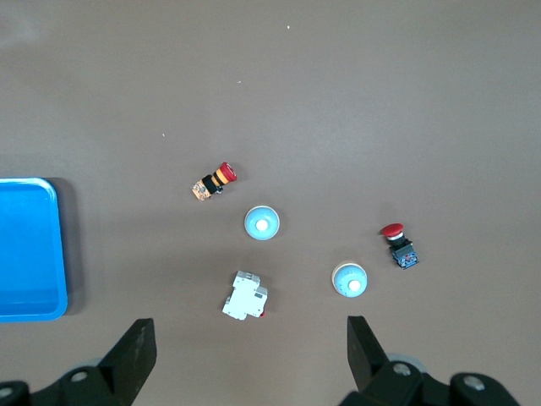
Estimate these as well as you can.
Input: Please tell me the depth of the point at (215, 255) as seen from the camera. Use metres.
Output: 0.616 m
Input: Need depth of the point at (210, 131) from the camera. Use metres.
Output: 0.591 m
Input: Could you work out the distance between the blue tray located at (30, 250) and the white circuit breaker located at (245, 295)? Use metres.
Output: 0.418 m
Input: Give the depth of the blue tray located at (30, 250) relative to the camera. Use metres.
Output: 0.613 m
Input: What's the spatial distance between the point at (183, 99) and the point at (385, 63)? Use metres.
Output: 0.365 m
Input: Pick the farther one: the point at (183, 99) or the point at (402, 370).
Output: The point at (183, 99)
